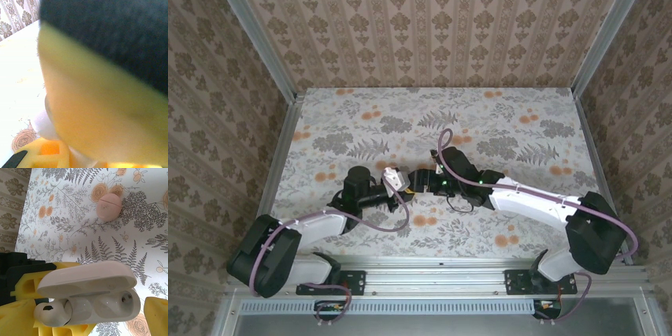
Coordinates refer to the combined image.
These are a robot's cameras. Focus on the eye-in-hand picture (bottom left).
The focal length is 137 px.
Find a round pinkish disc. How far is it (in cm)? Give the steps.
Location: (108, 206)
Edges: (108, 193), (108, 221)
Apparent size = 221 - 193 = 28 px
True size ~ 4.9 cm
Distance from the camera = focal length * true size / apparent size = 137 * 4.9 / 28 = 24.0 cm
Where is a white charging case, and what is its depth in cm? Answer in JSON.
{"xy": [90, 290], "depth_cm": 8.1}
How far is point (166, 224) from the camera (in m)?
0.194
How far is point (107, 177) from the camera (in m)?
0.271
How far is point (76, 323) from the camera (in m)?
0.089
